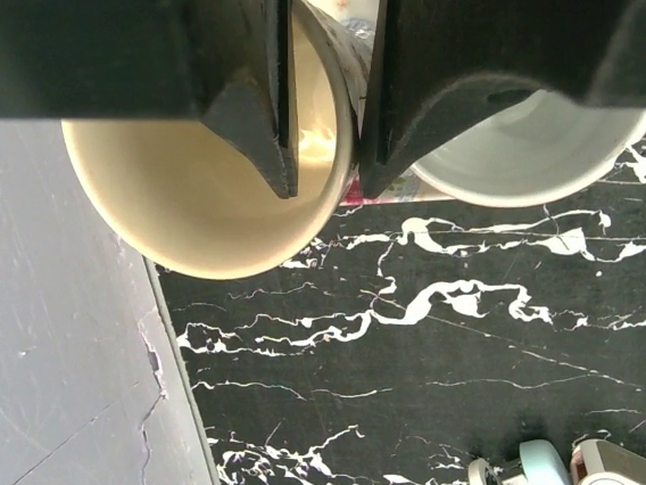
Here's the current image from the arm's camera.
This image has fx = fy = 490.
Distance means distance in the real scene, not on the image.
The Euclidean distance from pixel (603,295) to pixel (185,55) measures 28 centimetres.
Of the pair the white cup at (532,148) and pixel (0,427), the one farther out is pixel (0,427).
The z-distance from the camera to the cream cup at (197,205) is 18 centimetres.
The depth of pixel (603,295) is 26 centimetres.
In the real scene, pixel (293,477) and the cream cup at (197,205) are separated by 26 centimetres, point to point.
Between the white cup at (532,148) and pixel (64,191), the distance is 26 centimetres.
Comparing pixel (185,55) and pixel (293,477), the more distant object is pixel (293,477).
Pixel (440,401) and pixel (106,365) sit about 21 centimetres from each other.
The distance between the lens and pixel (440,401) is 30 centimetres.
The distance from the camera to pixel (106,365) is 31 centimetres.
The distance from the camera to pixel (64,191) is 29 centimetres.
